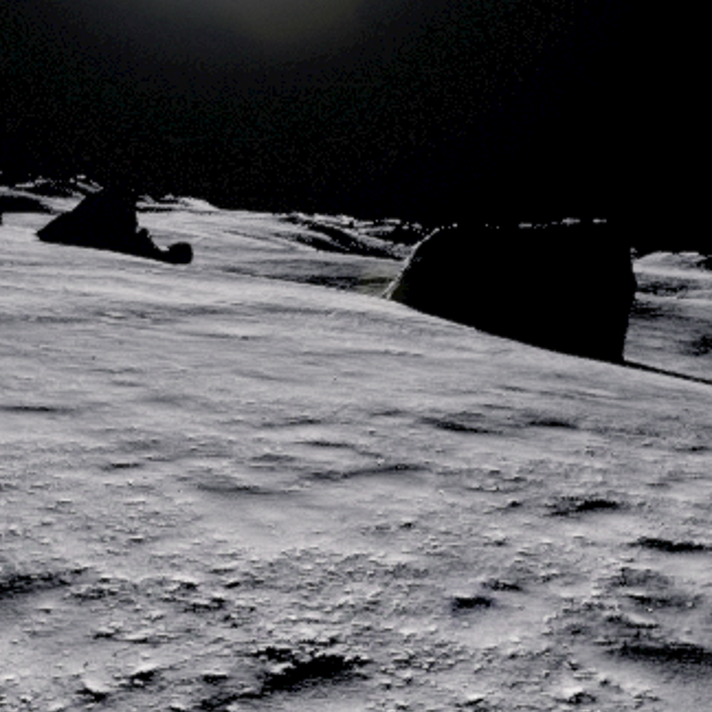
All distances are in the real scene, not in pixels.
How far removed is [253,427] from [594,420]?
569 centimetres

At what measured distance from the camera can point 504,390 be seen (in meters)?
13.2

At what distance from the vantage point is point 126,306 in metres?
21.1

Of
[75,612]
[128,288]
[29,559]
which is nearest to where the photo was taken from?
[75,612]

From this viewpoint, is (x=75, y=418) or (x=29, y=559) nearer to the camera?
(x=29, y=559)

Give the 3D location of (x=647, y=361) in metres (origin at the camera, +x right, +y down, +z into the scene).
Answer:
(23.03, 0.59, 53.57)

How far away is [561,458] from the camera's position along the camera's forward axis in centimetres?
861

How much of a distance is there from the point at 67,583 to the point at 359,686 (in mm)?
2194

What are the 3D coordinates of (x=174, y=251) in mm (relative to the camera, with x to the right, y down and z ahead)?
(-13119, -7388, 54659)

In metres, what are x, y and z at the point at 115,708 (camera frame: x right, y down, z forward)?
(-1.16, 1.73, 3.40)

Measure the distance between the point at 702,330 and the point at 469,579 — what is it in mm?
80562

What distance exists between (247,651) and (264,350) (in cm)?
1156

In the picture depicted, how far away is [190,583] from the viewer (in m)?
4.74

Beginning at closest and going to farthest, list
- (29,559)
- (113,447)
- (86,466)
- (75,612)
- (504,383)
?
1. (75,612)
2. (29,559)
3. (86,466)
4. (113,447)
5. (504,383)

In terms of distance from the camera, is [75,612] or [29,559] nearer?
[75,612]

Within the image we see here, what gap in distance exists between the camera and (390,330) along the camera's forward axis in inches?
822

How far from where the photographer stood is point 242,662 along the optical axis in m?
3.82

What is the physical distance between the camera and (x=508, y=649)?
4.03 m

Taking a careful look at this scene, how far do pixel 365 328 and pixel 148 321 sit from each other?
6.03m

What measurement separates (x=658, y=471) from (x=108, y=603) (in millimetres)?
6601

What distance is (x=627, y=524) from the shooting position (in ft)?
20.8

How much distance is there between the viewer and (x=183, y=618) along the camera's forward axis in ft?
14.0

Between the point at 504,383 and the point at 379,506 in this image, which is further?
the point at 504,383
